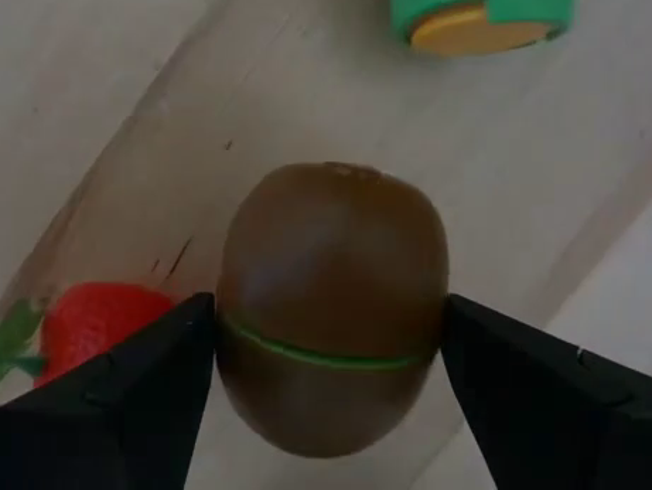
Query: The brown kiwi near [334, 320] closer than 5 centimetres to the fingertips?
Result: Yep.
